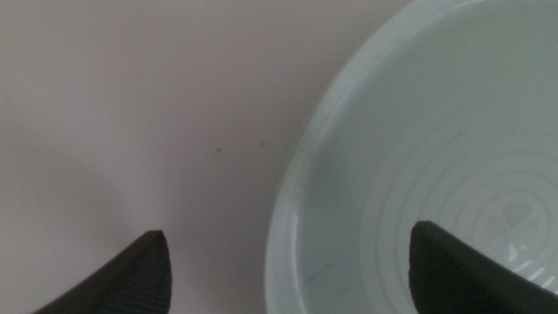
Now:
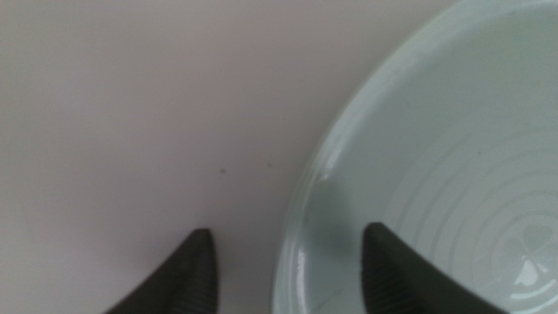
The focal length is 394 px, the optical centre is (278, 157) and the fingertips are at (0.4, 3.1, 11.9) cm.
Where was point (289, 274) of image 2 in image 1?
[282, 243]
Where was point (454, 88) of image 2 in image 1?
[432, 73]
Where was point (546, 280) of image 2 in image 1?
[525, 257]
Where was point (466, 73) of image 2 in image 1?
[442, 59]
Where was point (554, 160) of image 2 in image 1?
[528, 141]
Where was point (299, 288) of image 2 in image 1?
[292, 260]
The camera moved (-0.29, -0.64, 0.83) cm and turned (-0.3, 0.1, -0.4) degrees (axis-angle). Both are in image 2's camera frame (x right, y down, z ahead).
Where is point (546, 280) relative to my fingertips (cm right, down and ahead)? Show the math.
Same point in image 1: (525, 257)
Lens distortion: small
Corrected for the turn = (525, 257) rotated by (0.3, -0.1, 0.4) degrees = (523, 256)
Parallax in y = 256 − 280 = -24 px
Pixels from centre = 256 − 157 = 99 px
Depth = (focal length × move down − pixels from centre × move ahead) / parallax = (394 × (-0.64) − 99 × 0.83) / (-24) = (-252.16 − 82.17) / (-24) = -334.33 / (-24) = 13.9 cm
Right of the camera = (x − centre x) × depth / focal length = (546 − 278) × 13.9 / 394 = 9.5 cm
Down from the camera = (y − centre y) × depth / focal length = (280 − 157) × 13.9 / 394 = 4.3 cm
From the fingertips = (right, down, depth) − fingertips = (9.5, 4.3, 13.9) − (0.4, 3.1, 11.9) = (9.1, 1.2, 2.0) cm
If I closed now, would that point be between the fingertips? no
